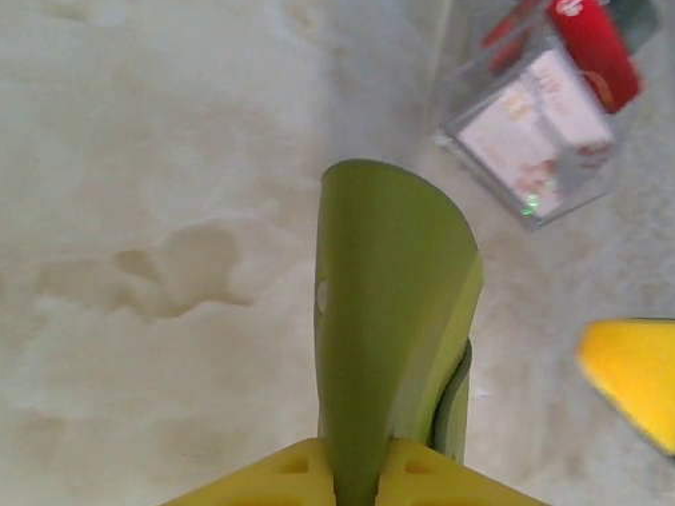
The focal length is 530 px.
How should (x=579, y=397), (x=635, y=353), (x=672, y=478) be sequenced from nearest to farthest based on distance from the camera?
1. (x=635, y=353)
2. (x=579, y=397)
3. (x=672, y=478)

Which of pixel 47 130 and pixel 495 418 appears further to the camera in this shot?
pixel 495 418

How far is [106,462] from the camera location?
13.6 centimetres

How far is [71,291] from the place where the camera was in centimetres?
13.6

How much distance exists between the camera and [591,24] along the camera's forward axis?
25.1cm

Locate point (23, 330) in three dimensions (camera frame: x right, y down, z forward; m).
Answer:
(-0.076, 0.019, 0.128)

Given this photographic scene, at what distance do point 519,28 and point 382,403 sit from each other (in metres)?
0.22

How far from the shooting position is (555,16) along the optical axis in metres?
0.24

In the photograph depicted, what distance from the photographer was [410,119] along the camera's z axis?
0.24 meters

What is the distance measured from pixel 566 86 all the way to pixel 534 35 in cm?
2.9

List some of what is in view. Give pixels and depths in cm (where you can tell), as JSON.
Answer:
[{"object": "credit cards", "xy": [540, 126], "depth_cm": 25.5}, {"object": "clear sleeve", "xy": [467, 46]}, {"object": "table", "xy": [134, 152], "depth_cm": 15.3}]

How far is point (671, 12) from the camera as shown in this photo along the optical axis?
0.65m

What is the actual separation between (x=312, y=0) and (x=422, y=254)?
155mm

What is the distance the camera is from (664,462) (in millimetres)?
426

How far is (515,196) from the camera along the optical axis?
0.28 meters

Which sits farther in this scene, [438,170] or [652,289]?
[652,289]

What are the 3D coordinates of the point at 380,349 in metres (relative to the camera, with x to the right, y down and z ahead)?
(0.007, 0.016, 0.085)
